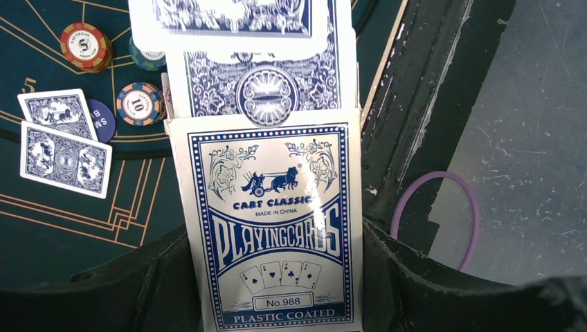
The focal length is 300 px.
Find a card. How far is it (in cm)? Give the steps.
Pixel: (66, 160)
Opposite edges: (21, 148), (110, 172)
Span in the image = √((110 - 21)² + (172 - 148)²) = 92 px
Physical span ≈ 9.0 cm
Depth = focal length · physical span / span in the image = 300 · 9.0 / 92 = 29.3 cm
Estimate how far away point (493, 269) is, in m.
0.37
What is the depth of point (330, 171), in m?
0.10
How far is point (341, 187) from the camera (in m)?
0.10
